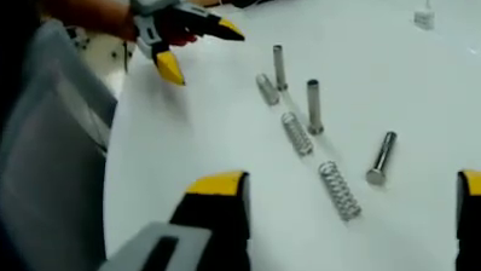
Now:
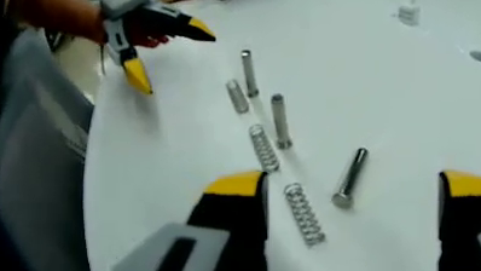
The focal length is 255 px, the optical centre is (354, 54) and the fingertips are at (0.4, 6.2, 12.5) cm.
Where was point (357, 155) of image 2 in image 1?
[386, 137]
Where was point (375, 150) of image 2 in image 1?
[401, 135]
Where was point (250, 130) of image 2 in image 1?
[282, 117]
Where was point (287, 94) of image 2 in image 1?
[320, 81]
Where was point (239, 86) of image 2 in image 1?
[269, 80]
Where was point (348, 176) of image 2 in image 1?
[380, 154]
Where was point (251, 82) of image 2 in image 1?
[281, 77]
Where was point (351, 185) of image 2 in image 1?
[383, 163]
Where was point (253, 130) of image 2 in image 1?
[285, 117]
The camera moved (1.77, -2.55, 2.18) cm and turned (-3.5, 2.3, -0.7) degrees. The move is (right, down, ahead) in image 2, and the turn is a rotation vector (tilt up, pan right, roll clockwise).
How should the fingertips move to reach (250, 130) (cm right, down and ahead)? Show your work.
Same point in image 1: (282, 117)
Lens distortion: too large to triangulate
Depth ≈ 22.9 cm
Right of the camera ≈ -10.3 cm
Down from the camera ≈ 7.5 cm
Offset = (right, down, depth) - fingertips = (-10.3, 7.5, 22.9) - (0.4, 6.2, 12.5) = (-10.7, 1.3, 10.4) cm
Between the fingers? no
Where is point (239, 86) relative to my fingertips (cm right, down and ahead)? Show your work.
Same point in image 1: (269, 80)
Lens distortion: small
Corrected for the turn = (269, 80) rotated by (3.5, -2.3, 0.7) degrees = (258, 63)
Disparity in y = 63 - 86 = -23 px
Pixels from centre = 63 - 54 = 9 px
Depth = (focal length × move down - pixels from centre × move ahead) / disparity = (255 × (-2.55) - 9 × 2.18) / (-23) = (-650.25 - 19.62) / (-23) = -669.87 / (-23) = 29.1 cm
Right of the camera ≈ -14.2 cm
Down from the camera ≈ 4.0 cm
Offset = (right, down, depth) - fingertips = (-14.2, 4.0, 29.1) - (0.4, 6.2, 12.5) = (-14.6, -2.2, 16.6) cm
Between the fingers? no
